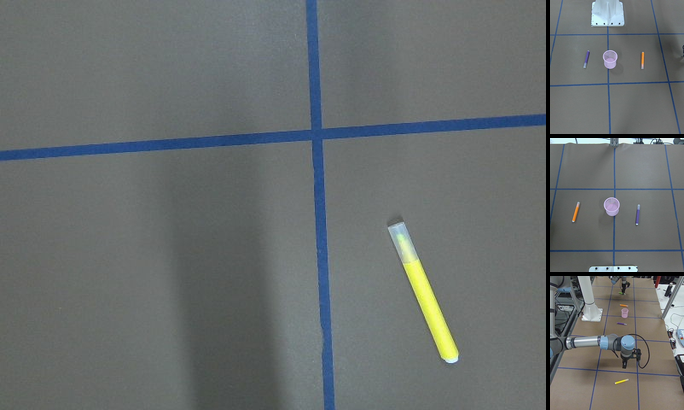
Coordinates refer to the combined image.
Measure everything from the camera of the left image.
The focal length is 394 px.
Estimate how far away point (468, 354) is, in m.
0.365
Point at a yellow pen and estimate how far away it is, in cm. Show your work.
Pixel: (425, 292)
Opposite edges: (395, 222), (452, 363)
Size in the image = √((452 - 395)² + (363 - 222)²) = 152 px
True size ≈ 13.8 cm
Distance = focal length × true size / size in the image = 394 × 13.8 / 152 = 35.8 cm
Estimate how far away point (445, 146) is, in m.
0.360
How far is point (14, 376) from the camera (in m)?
0.405
